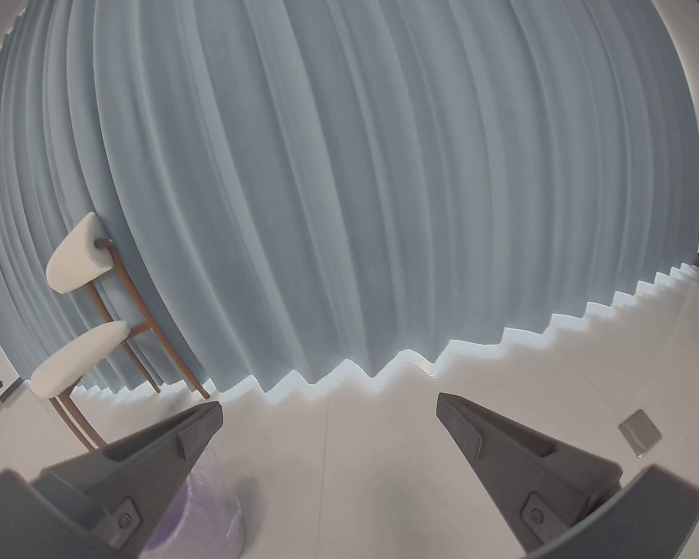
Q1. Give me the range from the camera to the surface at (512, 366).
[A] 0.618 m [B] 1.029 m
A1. A

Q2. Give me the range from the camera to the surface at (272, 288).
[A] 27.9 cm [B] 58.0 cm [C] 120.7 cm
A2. B

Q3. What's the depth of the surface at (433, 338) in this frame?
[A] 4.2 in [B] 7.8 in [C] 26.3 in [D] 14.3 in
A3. C

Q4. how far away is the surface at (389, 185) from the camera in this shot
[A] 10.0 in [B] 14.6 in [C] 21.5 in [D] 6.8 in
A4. C

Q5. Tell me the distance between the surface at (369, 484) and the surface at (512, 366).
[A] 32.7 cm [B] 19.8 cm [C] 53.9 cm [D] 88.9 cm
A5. C

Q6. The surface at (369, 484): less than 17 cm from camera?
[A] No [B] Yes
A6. A

